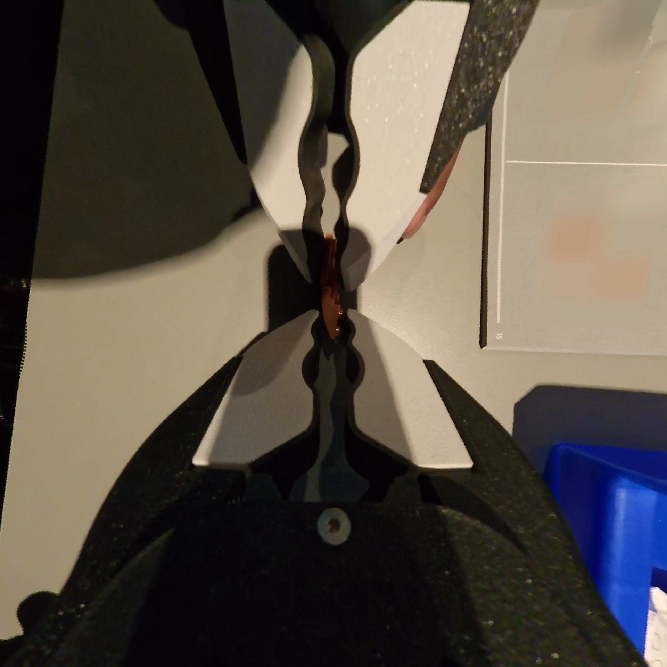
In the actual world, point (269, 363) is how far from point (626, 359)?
It's about 0.180 meters.
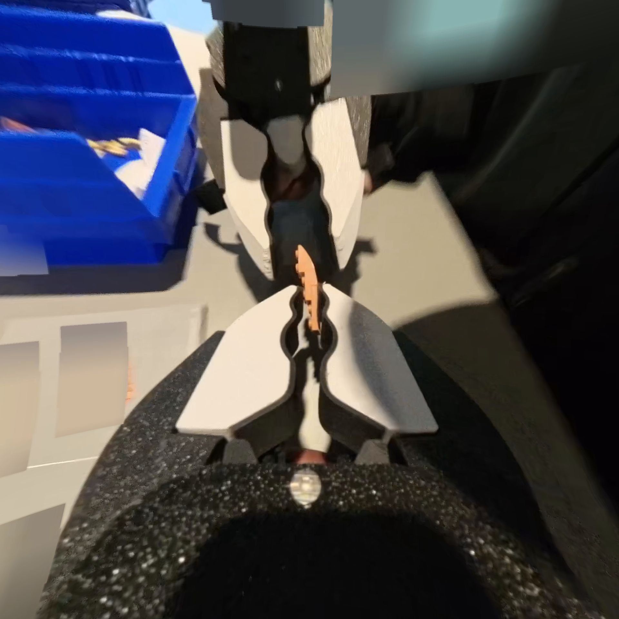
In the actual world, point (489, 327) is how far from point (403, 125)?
It's about 0.219 meters.
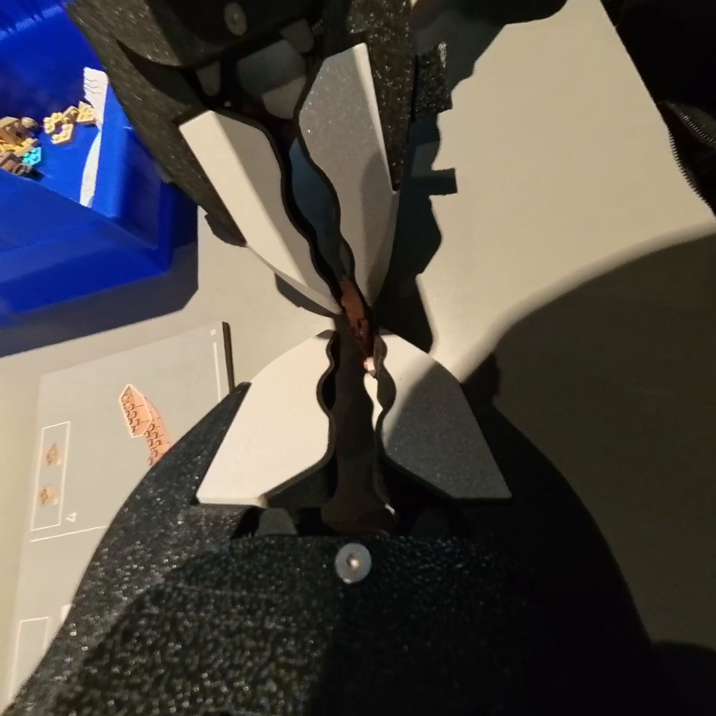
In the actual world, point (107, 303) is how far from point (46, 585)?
It's about 0.158 meters.
